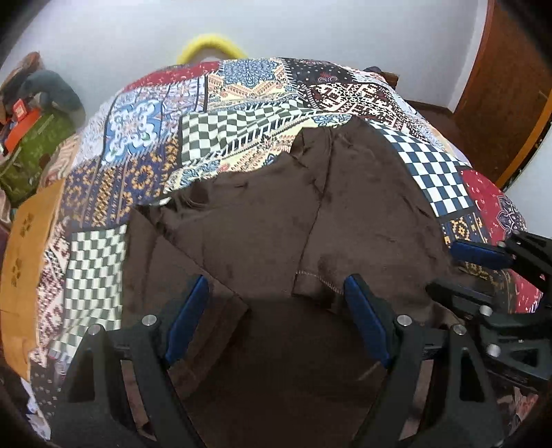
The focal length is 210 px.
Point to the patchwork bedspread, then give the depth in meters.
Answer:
(241,85), 0.354 meters

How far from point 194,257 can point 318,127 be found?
163 mm

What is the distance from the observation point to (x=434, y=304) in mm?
106

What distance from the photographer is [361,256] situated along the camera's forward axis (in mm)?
128

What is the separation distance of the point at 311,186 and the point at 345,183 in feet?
0.092

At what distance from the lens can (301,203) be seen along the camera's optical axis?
6.23 inches

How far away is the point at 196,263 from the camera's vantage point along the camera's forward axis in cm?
13.7

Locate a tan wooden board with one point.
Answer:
[27, 241]

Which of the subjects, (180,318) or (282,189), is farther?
(282,189)

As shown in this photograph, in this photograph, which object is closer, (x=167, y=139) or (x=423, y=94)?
(x=167, y=139)

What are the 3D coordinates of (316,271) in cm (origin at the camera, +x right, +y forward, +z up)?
(2.4, 12.5, -3.0)

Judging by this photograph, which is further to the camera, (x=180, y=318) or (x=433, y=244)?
(x=433, y=244)

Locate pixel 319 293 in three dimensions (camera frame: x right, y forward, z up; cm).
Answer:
(2.4, 11.5, -4.1)

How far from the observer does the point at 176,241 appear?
0.152m

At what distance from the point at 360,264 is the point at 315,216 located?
0.048 meters

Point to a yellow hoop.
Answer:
(210, 42)

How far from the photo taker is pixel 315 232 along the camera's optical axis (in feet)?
0.470

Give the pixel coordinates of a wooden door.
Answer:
(510,85)

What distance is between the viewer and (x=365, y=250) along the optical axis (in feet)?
0.431

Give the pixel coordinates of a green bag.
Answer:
[31,148]

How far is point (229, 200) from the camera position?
166 millimetres

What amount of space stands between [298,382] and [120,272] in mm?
224

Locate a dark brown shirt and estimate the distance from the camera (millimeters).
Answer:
(262, 223), 150 millimeters
